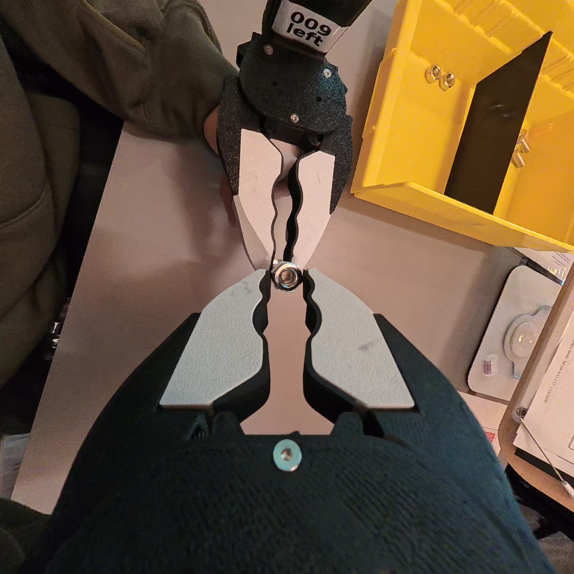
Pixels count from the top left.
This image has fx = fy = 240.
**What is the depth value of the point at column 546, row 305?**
420 millimeters.

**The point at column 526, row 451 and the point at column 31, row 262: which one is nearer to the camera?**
The point at column 31, row 262.

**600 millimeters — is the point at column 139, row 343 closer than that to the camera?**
Yes.

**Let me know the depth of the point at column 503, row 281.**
398 millimeters.

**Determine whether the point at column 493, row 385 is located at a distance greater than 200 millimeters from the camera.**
Yes.

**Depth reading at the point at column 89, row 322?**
247 millimeters.

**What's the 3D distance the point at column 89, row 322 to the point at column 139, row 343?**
52 millimeters.

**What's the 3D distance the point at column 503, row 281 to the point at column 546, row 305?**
105 millimeters.

